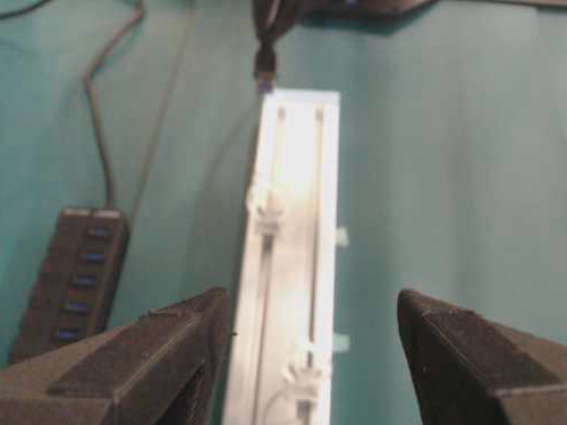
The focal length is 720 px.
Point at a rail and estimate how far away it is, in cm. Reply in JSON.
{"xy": [276, 375], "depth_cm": 42.6}
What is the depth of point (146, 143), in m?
0.577
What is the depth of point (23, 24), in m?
0.667
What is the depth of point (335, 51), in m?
0.666
